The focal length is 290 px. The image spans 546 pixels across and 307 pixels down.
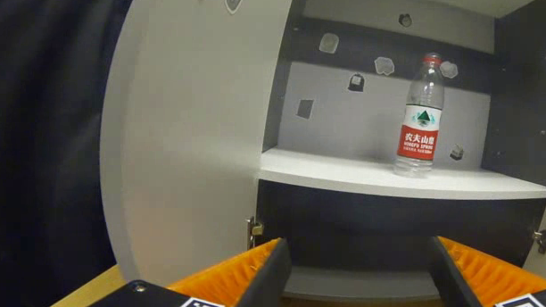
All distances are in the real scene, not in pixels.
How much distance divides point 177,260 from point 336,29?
57.7cm

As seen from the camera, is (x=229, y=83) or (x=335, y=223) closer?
(x=229, y=83)

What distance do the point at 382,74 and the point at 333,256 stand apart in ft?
1.445

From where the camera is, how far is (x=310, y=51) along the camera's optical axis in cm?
57.3

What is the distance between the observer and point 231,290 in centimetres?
10.7

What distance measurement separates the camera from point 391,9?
1.708 ft

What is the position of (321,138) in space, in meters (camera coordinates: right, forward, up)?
(0.105, 0.614, 0.036)

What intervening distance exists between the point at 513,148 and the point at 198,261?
58.8 centimetres

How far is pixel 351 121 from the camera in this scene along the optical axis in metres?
0.595

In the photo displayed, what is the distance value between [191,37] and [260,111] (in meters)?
0.182

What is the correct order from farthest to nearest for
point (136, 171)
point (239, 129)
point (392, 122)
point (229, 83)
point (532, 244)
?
point (392, 122), point (532, 244), point (239, 129), point (229, 83), point (136, 171)

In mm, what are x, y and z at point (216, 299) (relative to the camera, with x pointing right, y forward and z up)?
(-27, 99, -66)

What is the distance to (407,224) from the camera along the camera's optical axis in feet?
1.933

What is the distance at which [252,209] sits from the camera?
0.348m

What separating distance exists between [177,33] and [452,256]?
0.178m

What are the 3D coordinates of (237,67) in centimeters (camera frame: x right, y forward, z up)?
(-3.0, 21.5, 7.4)

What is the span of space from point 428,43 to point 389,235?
51.4 cm

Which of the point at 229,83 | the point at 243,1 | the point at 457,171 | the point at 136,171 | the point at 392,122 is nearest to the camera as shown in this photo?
the point at 136,171

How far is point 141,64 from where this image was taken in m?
0.105

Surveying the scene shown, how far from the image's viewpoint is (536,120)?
1.151 feet

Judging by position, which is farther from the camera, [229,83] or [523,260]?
[523,260]

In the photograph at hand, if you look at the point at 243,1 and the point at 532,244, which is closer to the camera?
the point at 243,1

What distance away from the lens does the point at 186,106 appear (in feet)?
0.501
